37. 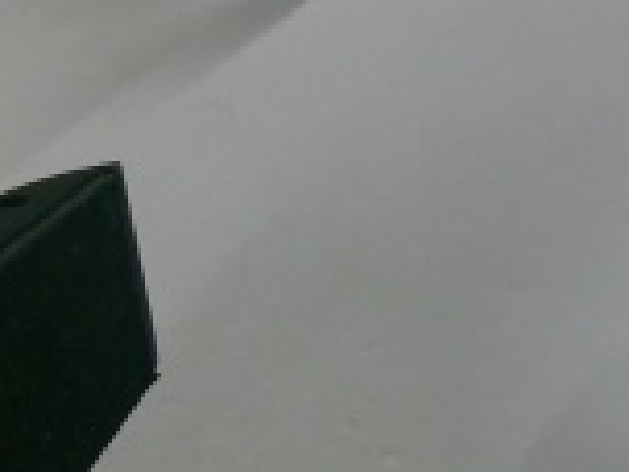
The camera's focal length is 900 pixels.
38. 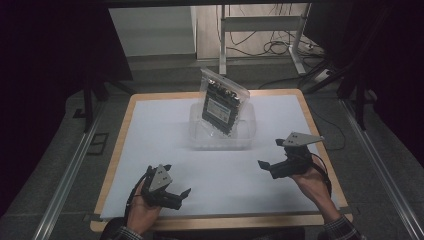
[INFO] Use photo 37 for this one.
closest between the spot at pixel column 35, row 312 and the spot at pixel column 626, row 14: The spot at pixel column 35, row 312
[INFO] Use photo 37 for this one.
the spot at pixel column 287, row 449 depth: 16.2 cm
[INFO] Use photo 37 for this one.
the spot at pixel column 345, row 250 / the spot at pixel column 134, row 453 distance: 5.3 cm
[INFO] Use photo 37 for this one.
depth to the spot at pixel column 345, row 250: 18.4 cm
